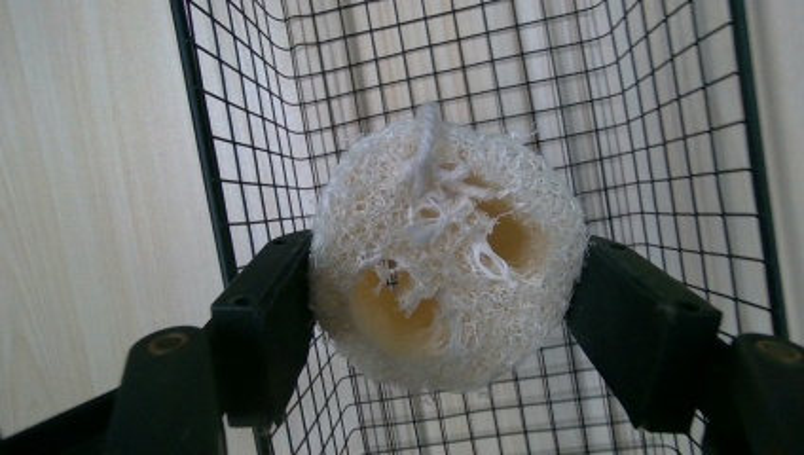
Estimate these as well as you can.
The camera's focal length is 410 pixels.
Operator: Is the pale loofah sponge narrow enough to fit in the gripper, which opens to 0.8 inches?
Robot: No
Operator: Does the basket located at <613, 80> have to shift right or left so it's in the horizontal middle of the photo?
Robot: Left
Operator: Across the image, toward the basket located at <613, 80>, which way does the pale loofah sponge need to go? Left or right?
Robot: Right
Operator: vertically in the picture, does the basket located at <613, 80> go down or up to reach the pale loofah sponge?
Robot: Down
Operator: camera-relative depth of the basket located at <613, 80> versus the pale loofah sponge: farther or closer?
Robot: Farther
